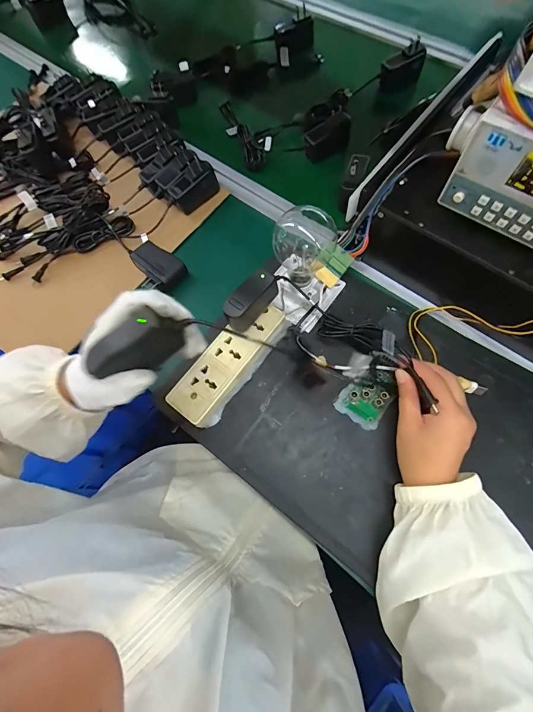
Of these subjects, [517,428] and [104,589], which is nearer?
[104,589]

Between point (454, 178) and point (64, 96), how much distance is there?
0.653 meters

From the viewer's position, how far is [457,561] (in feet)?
0.898

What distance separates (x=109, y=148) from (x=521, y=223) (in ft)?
1.972

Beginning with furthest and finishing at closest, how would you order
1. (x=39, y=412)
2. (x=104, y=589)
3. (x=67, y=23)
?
(x=67, y=23) > (x=39, y=412) > (x=104, y=589)

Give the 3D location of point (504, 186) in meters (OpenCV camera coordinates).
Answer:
(0.213, -0.151, 0.300)

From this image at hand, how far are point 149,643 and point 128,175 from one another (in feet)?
1.912

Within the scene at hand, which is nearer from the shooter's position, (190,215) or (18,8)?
(190,215)

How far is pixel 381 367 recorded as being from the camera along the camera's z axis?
0.389 meters

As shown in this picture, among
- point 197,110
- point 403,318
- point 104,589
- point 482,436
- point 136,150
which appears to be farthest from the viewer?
point 197,110

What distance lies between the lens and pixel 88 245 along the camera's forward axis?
0.508 m

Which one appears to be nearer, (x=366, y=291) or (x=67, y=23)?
(x=366, y=291)

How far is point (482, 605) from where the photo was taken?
0.269 m

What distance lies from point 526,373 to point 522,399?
0.107 feet

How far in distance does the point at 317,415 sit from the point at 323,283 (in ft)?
0.570

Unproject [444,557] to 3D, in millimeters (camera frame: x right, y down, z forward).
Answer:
(148, 167, 280)

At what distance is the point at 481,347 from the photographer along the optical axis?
1.336ft

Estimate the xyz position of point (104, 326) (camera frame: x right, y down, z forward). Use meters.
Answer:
(-0.131, -0.024, 0.272)

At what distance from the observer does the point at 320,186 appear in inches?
24.44

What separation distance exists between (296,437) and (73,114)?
65.6cm

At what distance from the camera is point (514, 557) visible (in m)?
0.271

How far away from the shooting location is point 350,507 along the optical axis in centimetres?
36.1

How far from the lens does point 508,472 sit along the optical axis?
35.5 cm
